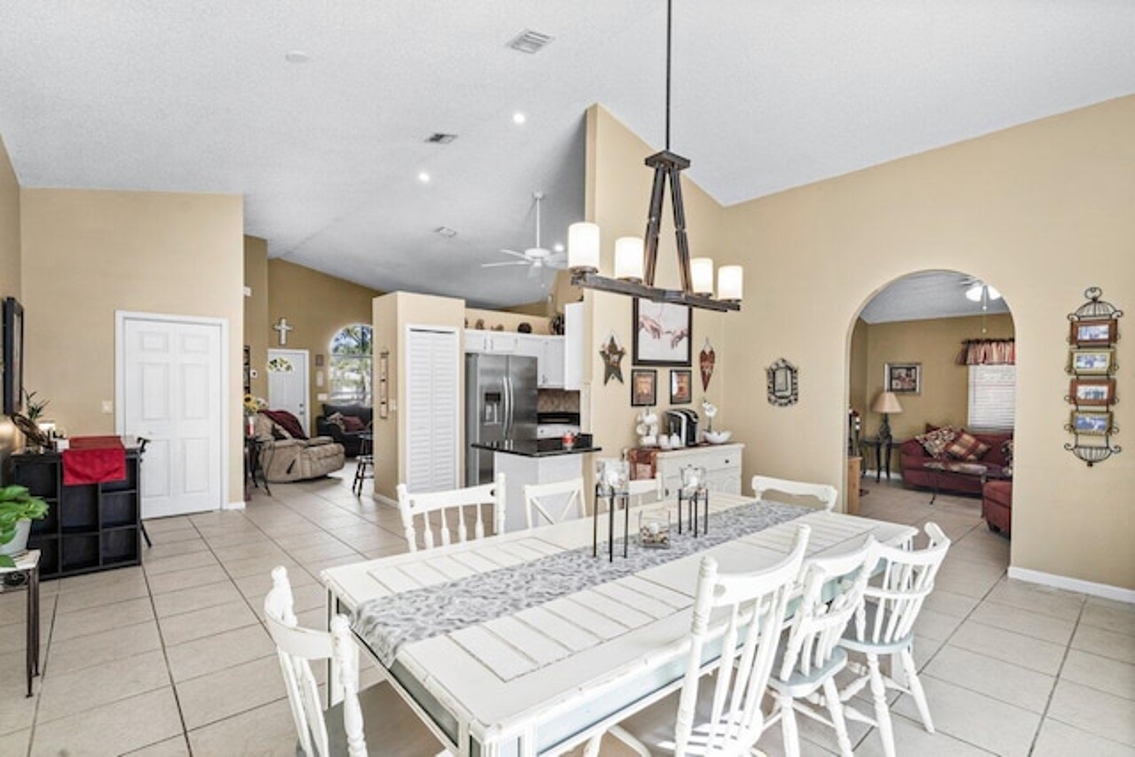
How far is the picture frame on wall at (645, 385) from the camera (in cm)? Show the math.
Endpoints: (644, 368), (644, 407)
Physical size ≈ 36.1 cm
Size in the image = 407 - 368 = 39 px
Focal length ≈ 560 px
Depth = focal length * physical size / size in the image = 560 * 36.1 / 39 = 518.4 cm
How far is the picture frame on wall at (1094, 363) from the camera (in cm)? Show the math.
Endpoints: (1069, 362), (1114, 362)
Physical size ≈ 30.6 cm
Size in the image = 1114 - 1069 = 45 px
Depth = focal length * physical size / size in the image = 560 * 30.6 / 45 = 380.8 cm
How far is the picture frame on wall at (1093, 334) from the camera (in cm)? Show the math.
Endpoints: (1069, 333), (1118, 332)
Physical size ≈ 33.1 cm
Size in the image = sqrt((1118 - 1069)^2 + (333 - 332)^2) = 49 px
Depth = focal length * physical size / size in the image = 560 * 33.1 / 49 = 378.3 cm
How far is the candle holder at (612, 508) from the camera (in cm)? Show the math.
Endpoints: (612, 458), (610, 562)
Physical size ≈ 38.7 cm
Size in the image = sqrt((612 - 610)^2 + (562 - 458)^2) = 104 px
Depth = focal length * physical size / size in the image = 560 * 38.7 / 104 = 208.4 cm
